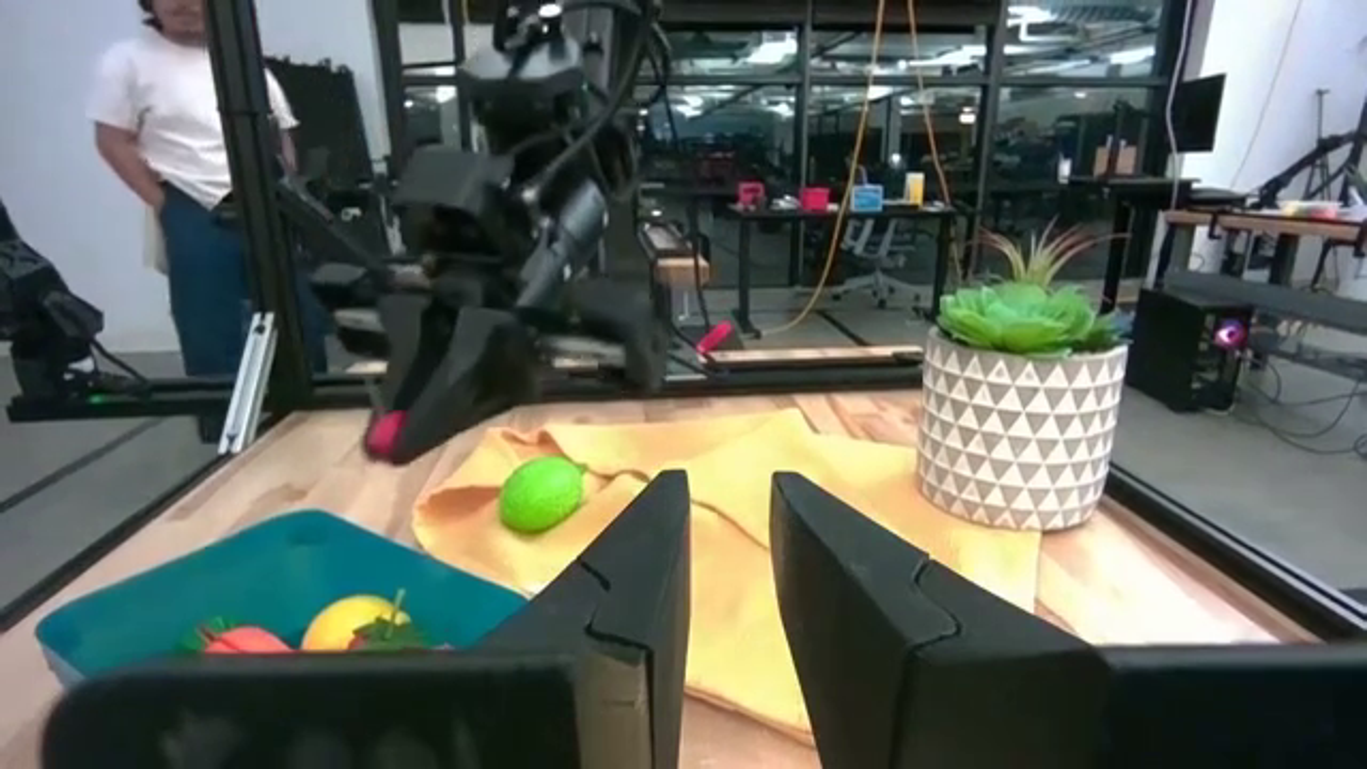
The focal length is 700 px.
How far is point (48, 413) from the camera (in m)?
0.72
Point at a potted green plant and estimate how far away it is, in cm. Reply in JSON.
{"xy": [1028, 349], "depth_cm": 45.2}
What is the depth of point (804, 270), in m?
4.75
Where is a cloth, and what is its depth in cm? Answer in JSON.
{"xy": [733, 449], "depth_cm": 57.7}
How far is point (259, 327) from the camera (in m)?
0.70
